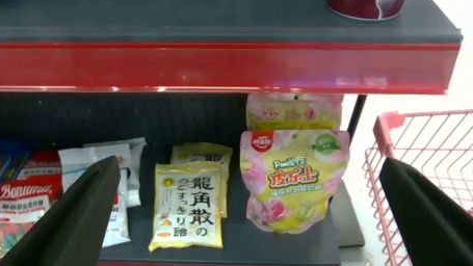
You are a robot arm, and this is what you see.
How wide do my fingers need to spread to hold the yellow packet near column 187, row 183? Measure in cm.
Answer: 11.7 centimeters
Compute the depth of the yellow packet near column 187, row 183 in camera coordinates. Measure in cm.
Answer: 66.6 centimeters
